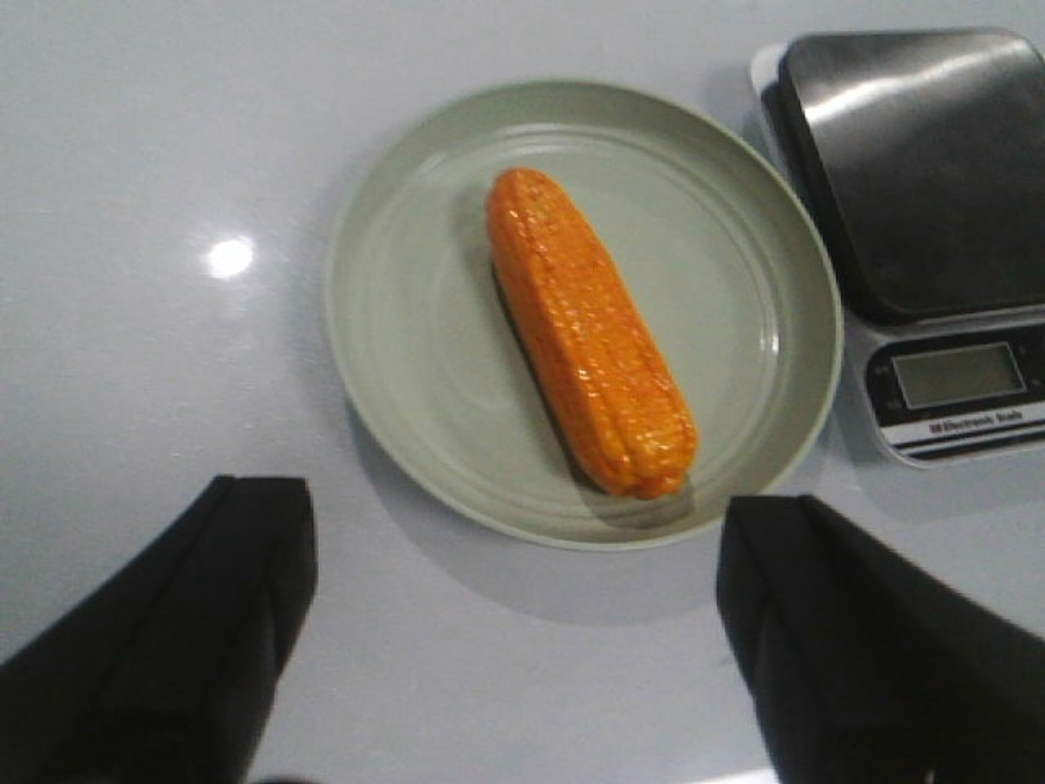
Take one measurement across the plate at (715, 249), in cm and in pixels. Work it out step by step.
Real span ≈ 19.1 cm
Edge pixels: (341, 225), (829, 408)
Span in the image = √((829 − 341)² + (408 − 225)²) = 521 px
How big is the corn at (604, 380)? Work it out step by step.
Real span ≈ 13.4 cm
Edge pixels: (501, 175), (661, 493)
Span in the image = √((661 − 501)² + (493 − 175)²) = 356 px
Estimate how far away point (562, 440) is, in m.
0.297
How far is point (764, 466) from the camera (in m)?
0.291
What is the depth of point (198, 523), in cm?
9.7
